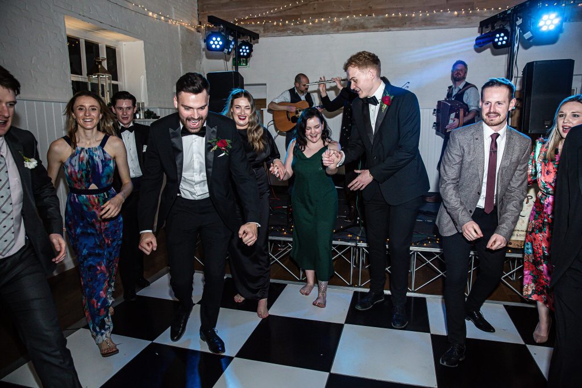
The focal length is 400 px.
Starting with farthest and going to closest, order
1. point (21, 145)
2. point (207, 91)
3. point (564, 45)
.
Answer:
point (564, 45) > point (207, 91) > point (21, 145)

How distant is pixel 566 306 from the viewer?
153 cm

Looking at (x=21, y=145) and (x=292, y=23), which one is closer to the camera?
(x=21, y=145)

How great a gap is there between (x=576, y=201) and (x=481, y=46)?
5219mm

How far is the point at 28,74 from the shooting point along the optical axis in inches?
149

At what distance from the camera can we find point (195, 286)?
3449mm

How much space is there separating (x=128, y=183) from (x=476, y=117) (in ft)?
15.2

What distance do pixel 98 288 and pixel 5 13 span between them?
9.37 feet

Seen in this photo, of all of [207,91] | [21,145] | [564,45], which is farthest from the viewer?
[564,45]

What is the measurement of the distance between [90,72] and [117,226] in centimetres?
328

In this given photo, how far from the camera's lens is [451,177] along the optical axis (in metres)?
2.20

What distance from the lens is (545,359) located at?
7.56 feet

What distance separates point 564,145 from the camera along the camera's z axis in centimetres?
154

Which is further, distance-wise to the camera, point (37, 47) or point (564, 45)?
point (564, 45)

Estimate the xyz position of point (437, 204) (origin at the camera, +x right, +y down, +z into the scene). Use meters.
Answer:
(1.98, 0.15, 5.43)

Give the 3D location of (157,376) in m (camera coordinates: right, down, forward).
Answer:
(-0.73, 1.00, 2.18)

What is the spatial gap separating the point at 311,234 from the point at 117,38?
14.0ft

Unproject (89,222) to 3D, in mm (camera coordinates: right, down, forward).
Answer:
(-1201, 173, 2391)

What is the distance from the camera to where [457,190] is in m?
2.21

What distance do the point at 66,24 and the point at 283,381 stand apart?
4.56 metres

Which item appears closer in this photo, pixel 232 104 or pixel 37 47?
pixel 232 104

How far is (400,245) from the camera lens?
2.64 m

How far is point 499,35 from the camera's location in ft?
17.9
